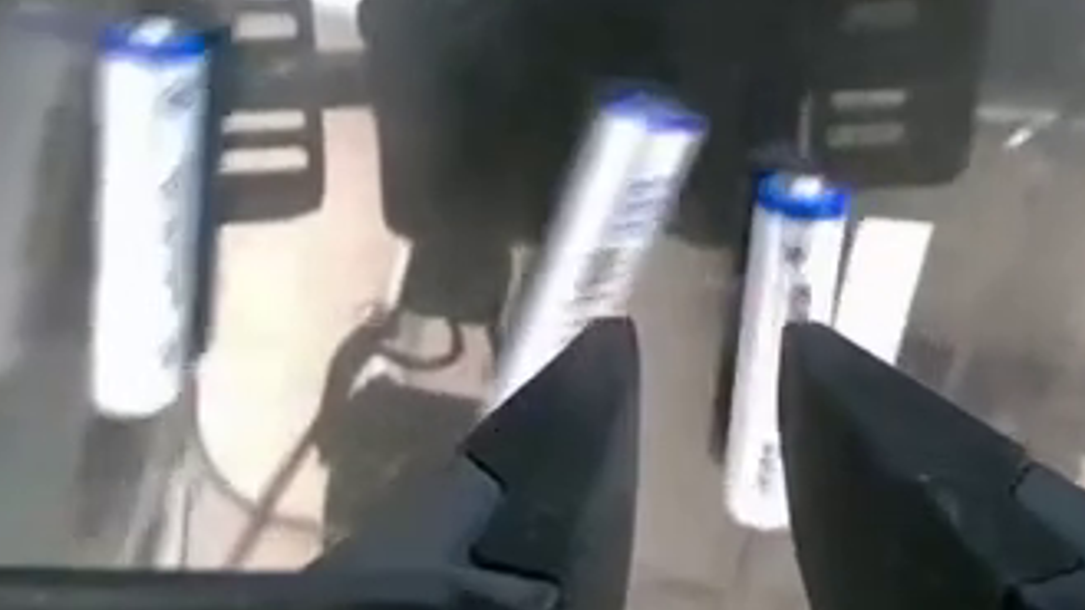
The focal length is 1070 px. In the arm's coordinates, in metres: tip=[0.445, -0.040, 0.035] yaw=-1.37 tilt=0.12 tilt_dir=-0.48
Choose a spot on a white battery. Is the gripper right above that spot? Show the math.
White battery: at (803, 209)
Spot straight below the gripper: (673, 281)
Error right in the image ≈ 0.014 m
Error up in the image ≈ 0.013 m
Image right, in the arm's axes = (cos(yaw), sin(yaw)) = (cos(-1.37), sin(-1.37)) = (0.199, -0.980)
Image up, in the arm's axes = (-sin(yaw), cos(yaw)) = (0.980, 0.199)
Move = error right * image right + error up * image up = 0.014 * (0.199, -0.980) + 0.013 * (0.980, 0.199) = (0.016, -0.011) m
Target = tip + move = (0.445, -0.040) + (0.016, -0.011) = (0.461, -0.051) m
Distance to move = sqrt(0.016^2 + (-0.011)^2) = 0.019 m
Lined up (within 0.02 m)? 0.019 < 0.02, so yes
